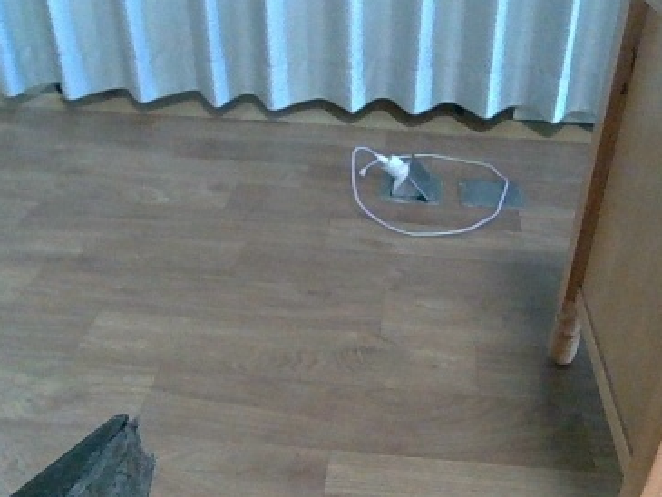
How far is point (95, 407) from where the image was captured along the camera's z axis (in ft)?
2.977

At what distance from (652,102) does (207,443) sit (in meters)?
0.603

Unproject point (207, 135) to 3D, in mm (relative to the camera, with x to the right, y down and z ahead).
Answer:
(-281, -258, 1700)

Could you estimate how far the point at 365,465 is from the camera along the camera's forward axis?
82.2 cm

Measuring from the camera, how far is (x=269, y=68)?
1.728m

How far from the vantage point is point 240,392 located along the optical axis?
36.79 inches

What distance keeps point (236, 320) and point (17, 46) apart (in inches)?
43.10

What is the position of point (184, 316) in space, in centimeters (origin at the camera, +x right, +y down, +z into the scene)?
(-21.6, 10.2, 107.7)

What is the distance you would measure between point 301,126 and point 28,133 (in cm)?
62.1

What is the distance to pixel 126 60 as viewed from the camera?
1.771m

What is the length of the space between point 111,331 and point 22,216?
0.422 meters

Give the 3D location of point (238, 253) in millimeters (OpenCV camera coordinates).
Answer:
(-155, 9, 1237)

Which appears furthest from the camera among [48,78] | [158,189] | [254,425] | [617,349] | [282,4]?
[48,78]

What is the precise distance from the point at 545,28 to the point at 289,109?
0.637 metres

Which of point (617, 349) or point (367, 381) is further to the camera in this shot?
point (367, 381)

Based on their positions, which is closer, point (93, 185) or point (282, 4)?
point (93, 185)

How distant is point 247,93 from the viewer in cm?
181.7

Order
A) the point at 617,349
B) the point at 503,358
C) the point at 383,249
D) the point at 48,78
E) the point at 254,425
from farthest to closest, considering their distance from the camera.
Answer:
the point at 48,78, the point at 383,249, the point at 503,358, the point at 254,425, the point at 617,349

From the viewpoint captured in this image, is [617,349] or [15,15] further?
[15,15]

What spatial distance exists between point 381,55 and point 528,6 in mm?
347

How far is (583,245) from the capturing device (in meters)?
0.879

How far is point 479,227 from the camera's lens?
4.369 ft

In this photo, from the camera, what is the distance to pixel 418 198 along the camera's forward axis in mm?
1433
